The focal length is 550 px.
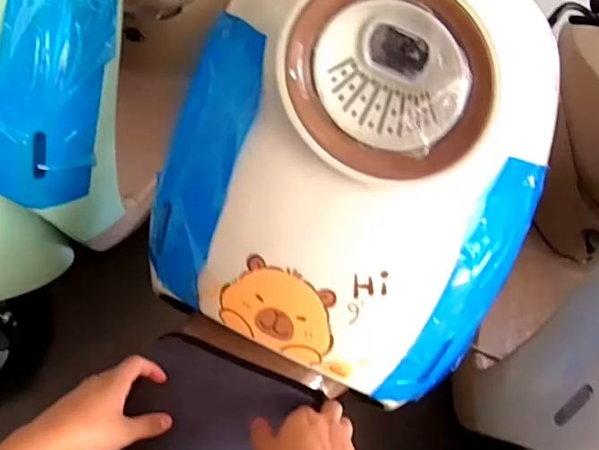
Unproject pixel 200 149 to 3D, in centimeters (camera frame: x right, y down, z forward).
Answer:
(-9.1, -7.2, 51.7)

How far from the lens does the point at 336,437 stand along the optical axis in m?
0.467

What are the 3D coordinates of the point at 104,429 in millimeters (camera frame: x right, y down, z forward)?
(-168, 179, 438)

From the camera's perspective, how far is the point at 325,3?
0.396m

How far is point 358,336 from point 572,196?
71.5 centimetres

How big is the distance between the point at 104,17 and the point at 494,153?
452 mm

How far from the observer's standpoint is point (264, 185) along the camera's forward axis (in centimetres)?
47.0

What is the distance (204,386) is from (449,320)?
26.6 cm

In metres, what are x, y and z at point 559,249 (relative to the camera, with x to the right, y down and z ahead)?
(0.526, 0.022, 1.016)

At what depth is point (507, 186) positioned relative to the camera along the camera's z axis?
46.0cm

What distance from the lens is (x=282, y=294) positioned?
497mm

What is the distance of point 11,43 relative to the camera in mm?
539

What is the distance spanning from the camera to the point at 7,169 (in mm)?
602

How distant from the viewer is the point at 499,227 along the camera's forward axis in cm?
48.4

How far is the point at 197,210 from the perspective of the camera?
0.525 m
